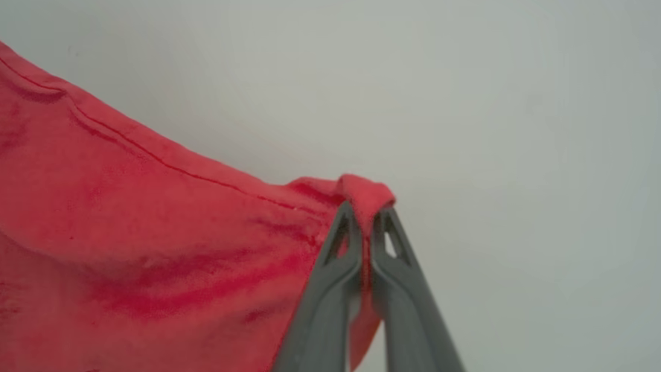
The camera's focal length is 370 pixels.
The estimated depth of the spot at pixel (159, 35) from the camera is 401 mm.
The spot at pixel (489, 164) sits 385 mm from the camera.
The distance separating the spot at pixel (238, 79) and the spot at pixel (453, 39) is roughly 232 mm.
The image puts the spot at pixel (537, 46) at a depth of 355 mm.
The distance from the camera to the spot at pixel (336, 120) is 407 mm.
